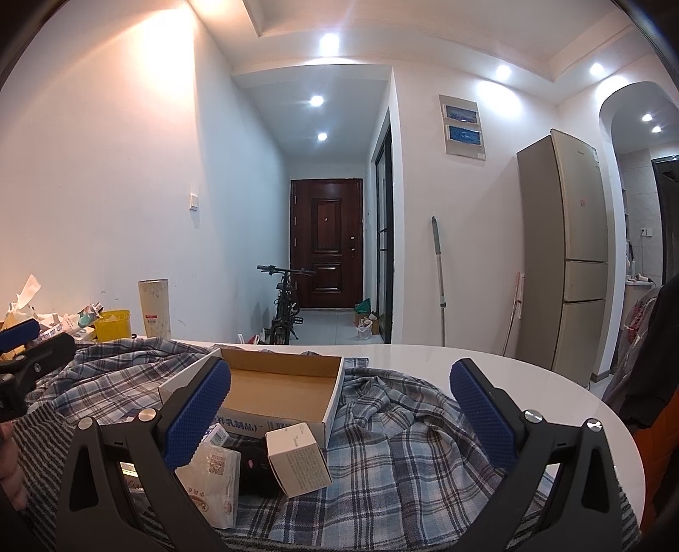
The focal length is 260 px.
The spot at pixel x=315, y=264 sits deeper in the scene than the spot at pixel x=528, y=360, by 9.4 feet.
The z-distance from the camera to the spot at pixel x=406, y=167 is 5.0 feet.
The spot at pixel x=205, y=299 lies at roughly 5.0 feet from the camera.
From the look of it, the spot at pixel x=252, y=116 is 6.9 feet from the camera.
The spot at pixel x=155, y=371 lies at roughly 1.3 feet from the camera.
In camera coordinates, the spot at pixel x=363, y=185 has a depth of 13.4 feet.
In the real scene, the spot at pixel x=252, y=116 and the spot at pixel x=155, y=371 are separated by 8.4 feet, point to point.
